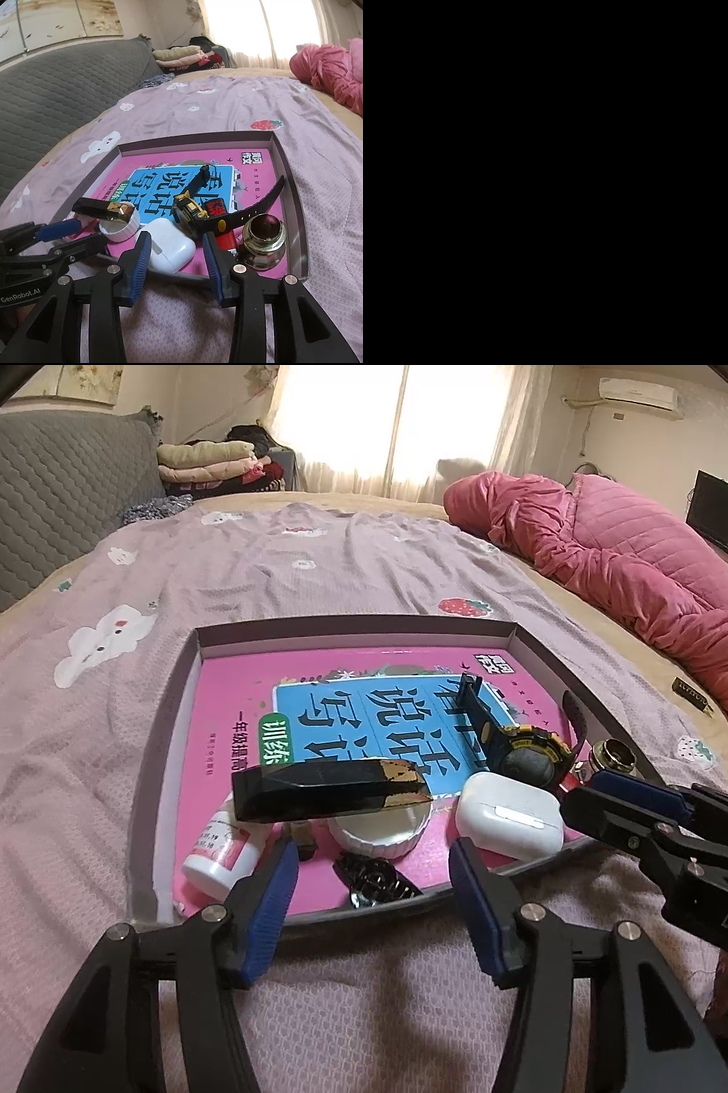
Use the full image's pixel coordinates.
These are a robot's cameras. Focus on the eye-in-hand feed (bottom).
Which of the shallow grey cardboard box lid seen at [200, 642] and the white ribbed round jar lid seen at [380, 826] is at the front, depth-wise?
The white ribbed round jar lid.
Which sits in front relative to the camera, the pink quilted duvet seen at [631, 554] or the pink label seen at [217, 852]?
The pink label.
Check whether the distance from the camera to the dark metal-link watch seen at [376, 878] exceeds 21 centimeters.
Nope.
Estimate the distance from the camera to the spot at pixel [183, 608]. Measure in centimeters.
About 34.0 centimeters.
Give the depth of the spot at pixel [505, 887] relative to the camera. Measure in centimeters.
About 7.9 centimeters.
I'm trying to tell which is farther from the camera, the spot at pixel [525, 597] or the spot at pixel [242, 500].
The spot at pixel [242, 500].
Say how far the pink label seen at [217, 852] is from the dark metal-link watch seen at [376, 878]. Measure in centimeters.
About 6.7 centimeters.
